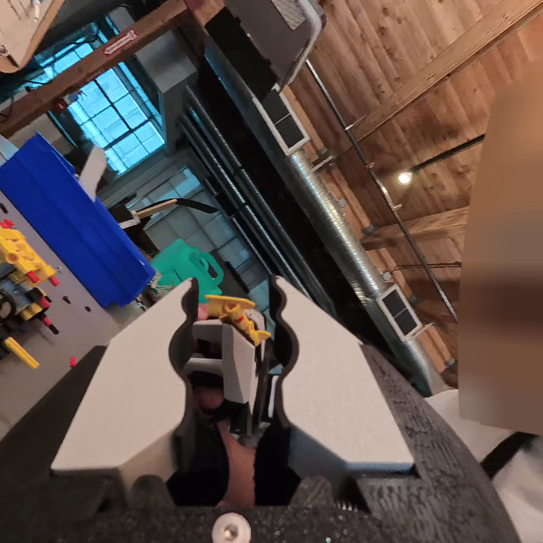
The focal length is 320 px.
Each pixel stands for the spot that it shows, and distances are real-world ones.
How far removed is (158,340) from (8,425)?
172 millimetres

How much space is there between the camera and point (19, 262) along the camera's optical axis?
7.59 inches

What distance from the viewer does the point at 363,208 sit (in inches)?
187.91

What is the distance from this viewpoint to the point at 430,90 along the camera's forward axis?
3069 millimetres

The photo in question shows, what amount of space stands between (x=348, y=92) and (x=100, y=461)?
169.20 inches

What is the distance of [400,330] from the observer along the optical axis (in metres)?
4.22

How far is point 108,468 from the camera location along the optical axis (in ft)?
0.18

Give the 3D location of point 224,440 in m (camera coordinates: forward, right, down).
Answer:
(0.225, -0.036, 0.128)

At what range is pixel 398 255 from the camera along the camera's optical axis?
15.618 ft

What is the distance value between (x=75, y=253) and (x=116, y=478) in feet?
1.81

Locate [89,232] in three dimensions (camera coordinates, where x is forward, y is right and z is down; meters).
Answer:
(0.518, -0.303, -0.061)

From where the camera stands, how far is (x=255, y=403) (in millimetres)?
239

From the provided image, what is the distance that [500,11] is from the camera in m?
2.09

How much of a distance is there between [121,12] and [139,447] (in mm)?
6948

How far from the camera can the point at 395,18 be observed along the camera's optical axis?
297.4cm

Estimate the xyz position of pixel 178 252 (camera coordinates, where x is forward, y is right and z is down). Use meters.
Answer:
(1.480, -0.436, -0.079)

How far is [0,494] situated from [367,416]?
0.242ft
